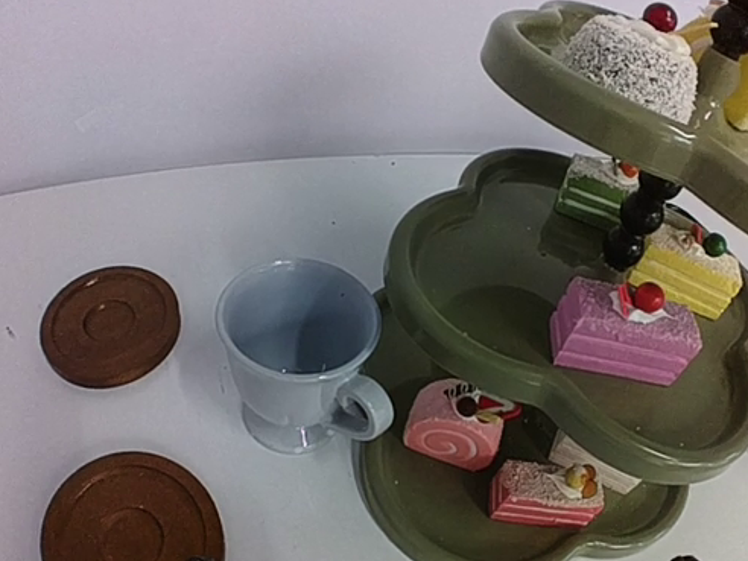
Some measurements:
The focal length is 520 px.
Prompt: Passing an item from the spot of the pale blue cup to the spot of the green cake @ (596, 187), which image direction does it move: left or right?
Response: Right

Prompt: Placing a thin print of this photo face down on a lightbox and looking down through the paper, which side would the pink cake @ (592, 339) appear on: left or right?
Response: Left

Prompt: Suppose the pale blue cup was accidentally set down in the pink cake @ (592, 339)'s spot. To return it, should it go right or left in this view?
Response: Left

